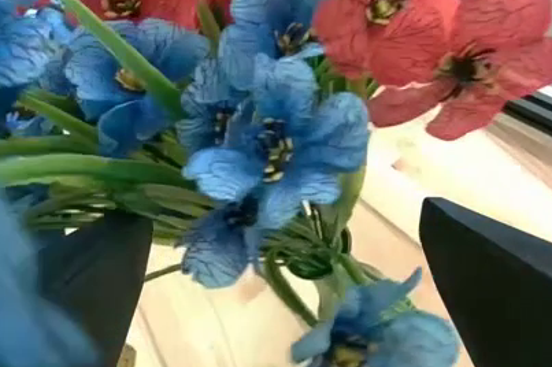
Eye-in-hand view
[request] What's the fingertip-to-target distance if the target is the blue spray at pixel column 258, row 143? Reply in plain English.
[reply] 3.3 centimeters away.
